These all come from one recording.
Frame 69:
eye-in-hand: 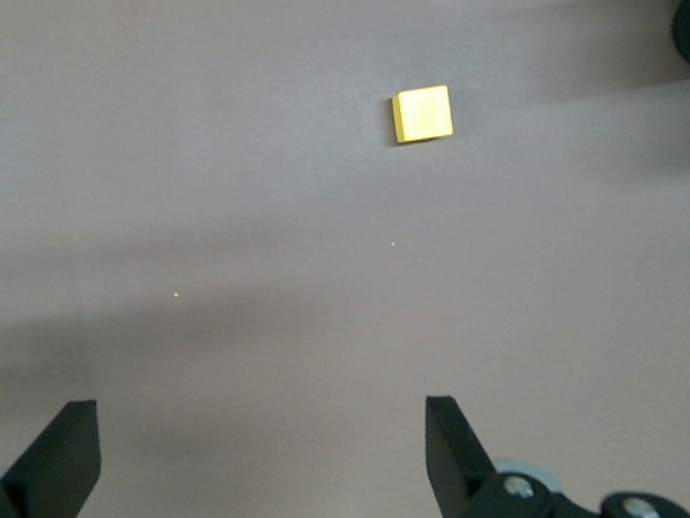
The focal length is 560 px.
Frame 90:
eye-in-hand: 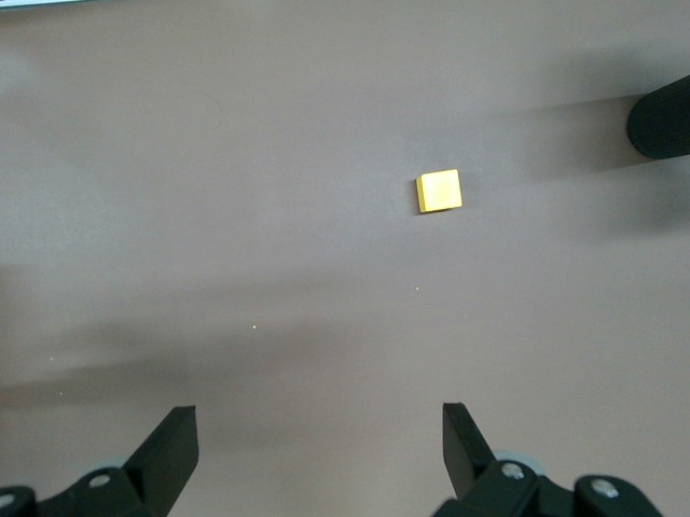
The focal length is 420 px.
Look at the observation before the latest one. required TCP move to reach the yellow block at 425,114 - 14.0 cm right, 10.5 cm up, 40.2 cm forward
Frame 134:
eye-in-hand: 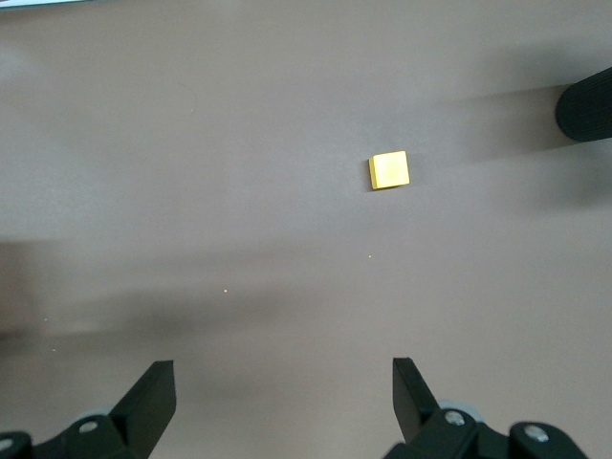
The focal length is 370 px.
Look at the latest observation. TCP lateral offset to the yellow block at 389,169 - 13.6 cm right
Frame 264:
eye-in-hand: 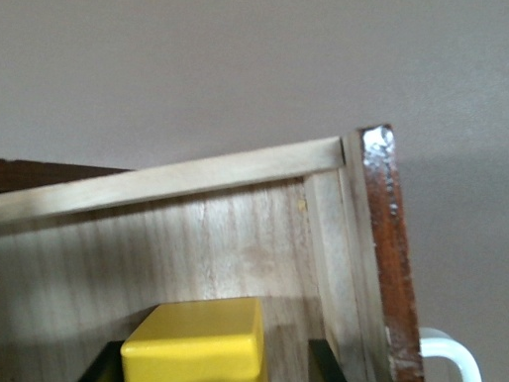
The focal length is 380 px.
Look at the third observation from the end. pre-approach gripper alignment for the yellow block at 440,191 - 13.7 cm right, 10.5 cm up
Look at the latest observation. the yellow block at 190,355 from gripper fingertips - 3.2 cm
